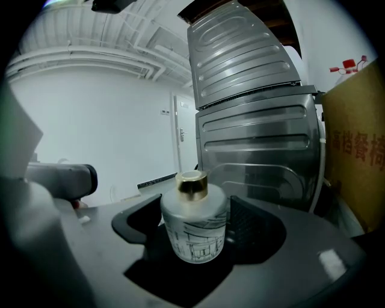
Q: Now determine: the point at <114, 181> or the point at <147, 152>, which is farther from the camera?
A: point at <147, 152>
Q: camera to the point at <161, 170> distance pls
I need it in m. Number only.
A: 1.79
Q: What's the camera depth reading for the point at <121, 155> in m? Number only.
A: 1.24
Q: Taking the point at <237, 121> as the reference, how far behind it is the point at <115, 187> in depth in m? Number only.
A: 0.83
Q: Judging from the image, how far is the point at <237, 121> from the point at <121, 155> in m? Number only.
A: 1.65
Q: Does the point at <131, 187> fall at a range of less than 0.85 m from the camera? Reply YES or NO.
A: NO
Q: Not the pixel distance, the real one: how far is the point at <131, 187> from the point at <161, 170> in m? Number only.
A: 0.66
